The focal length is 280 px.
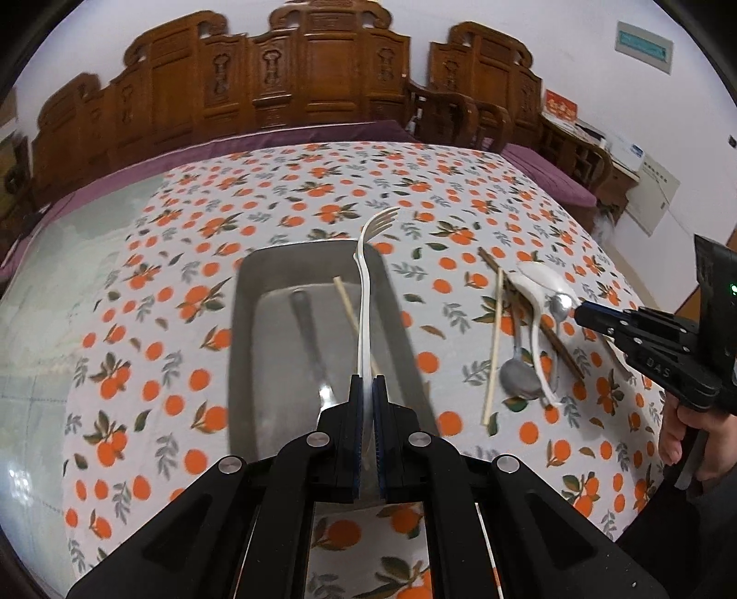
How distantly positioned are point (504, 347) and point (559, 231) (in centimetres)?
33.2

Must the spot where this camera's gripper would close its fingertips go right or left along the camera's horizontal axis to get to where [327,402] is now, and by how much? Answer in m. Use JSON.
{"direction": "left", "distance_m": 0.031}

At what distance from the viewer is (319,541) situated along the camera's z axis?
0.145 meters

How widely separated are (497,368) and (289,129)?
1128 mm

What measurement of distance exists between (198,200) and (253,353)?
0.326 m

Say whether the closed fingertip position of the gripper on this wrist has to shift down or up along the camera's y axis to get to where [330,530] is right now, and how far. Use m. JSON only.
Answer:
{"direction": "down", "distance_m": 0.113}

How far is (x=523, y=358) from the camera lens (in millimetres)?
250

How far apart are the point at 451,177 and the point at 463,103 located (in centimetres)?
38.9

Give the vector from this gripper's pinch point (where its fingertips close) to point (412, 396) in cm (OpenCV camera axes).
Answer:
(3.3, 2.7, 7.0)

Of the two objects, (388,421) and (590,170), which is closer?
(388,421)

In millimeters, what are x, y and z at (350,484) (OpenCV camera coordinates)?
(-5, 44, 63)

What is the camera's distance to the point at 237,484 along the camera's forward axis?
0.055m

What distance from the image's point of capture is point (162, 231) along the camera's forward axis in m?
0.328

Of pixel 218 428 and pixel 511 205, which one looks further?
pixel 511 205

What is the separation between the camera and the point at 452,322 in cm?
26.9

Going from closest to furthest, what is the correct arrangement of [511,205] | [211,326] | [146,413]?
1. [146,413]
2. [211,326]
3. [511,205]

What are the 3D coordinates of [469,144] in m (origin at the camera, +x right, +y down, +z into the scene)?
(0.296, -0.491, 0.682)

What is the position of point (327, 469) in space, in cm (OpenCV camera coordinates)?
(-1.1, 4.2, 6.8)

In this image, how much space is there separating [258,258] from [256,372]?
0.324 ft

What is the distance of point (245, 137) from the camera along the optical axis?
0.886 metres

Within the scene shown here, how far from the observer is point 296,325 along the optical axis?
248 millimetres

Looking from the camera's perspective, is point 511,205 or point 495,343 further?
point 511,205

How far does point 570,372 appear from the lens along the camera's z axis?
9.50 inches

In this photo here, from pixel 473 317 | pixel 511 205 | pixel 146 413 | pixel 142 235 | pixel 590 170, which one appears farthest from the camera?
pixel 590 170

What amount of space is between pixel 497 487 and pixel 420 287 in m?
0.249

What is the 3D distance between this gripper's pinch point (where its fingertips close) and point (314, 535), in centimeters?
12.3

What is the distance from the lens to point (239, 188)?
40.3cm
